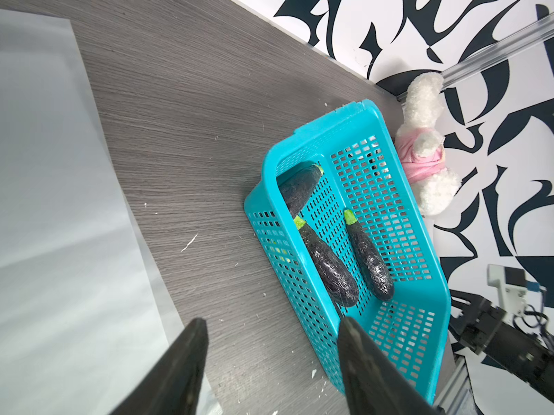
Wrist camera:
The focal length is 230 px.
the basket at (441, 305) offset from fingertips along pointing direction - 0.20 metres.
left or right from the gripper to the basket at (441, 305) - Right.
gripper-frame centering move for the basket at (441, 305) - Right: 0.28 metres and down: 0.22 metres.
